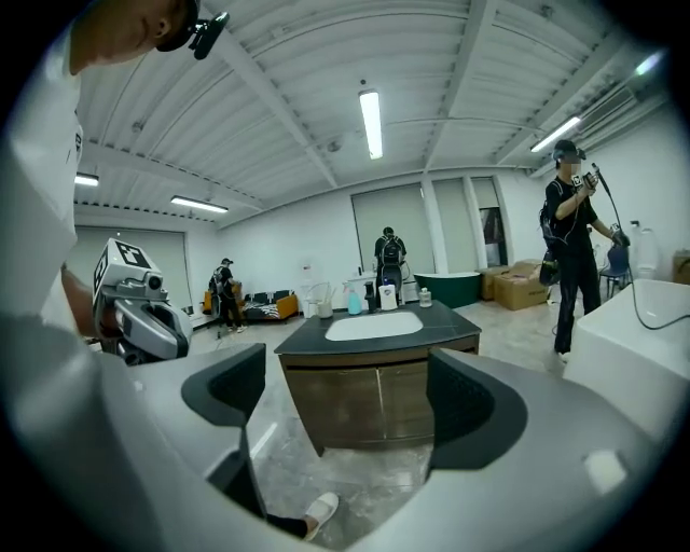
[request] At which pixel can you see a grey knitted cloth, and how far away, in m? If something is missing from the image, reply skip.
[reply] skip
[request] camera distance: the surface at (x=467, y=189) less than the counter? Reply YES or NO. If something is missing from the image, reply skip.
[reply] NO.
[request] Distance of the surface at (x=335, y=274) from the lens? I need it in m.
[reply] The surface at (x=335, y=274) sits about 3.62 m away.
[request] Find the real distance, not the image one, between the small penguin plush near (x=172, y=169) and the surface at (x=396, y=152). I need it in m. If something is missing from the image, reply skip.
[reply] skip
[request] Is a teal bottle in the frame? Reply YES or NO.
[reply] YES.
